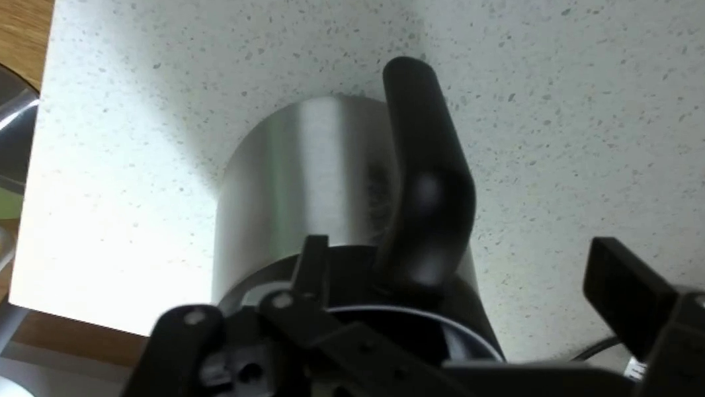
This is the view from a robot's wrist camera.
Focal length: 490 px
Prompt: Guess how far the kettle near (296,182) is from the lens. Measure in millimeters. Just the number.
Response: 238

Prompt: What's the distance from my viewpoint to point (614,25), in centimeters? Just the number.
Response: 28.8

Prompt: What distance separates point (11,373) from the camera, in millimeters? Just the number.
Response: 1561

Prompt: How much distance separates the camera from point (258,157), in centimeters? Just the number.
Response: 27.5

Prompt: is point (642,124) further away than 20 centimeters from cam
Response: Yes

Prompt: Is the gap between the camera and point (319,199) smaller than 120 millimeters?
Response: No

